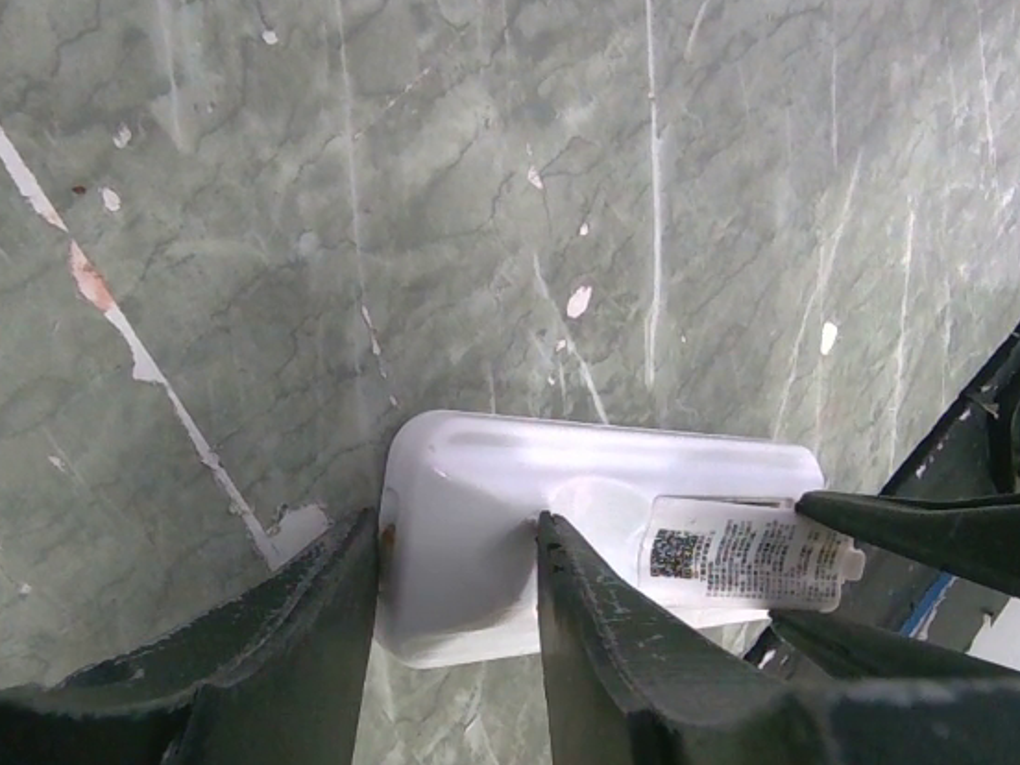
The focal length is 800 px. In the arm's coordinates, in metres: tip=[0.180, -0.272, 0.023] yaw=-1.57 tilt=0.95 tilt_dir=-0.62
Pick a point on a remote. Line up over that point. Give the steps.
Remote: pixel (446, 503)
Spot straight below the gripper: (455, 527)
Gap right in the image ≈ -0.001 m
Gap up in the image ≈ 0.005 m
Image right, in the arm's axes = (cos(yaw), sin(yaw)) = (cos(-1.57), sin(-1.57)) = (0.001, -1.000)
Image up, in the arm's axes = (-sin(yaw), cos(yaw)) = (1.000, 0.001)
Move = gap right * image right + gap up * image up = -0.001 * (0.001, -1.000) + 0.005 * (1.000, 0.001) = (0.005, 0.001) m
New position = tip + move = (0.180, -0.272) + (0.005, 0.001) = (0.185, -0.271) m
Length of the move = sqrt(0.005^2 + 0.001^2) = 0.005 m
Lined up before moving (within 0.02 m)? 0.005 < 0.02, so yes
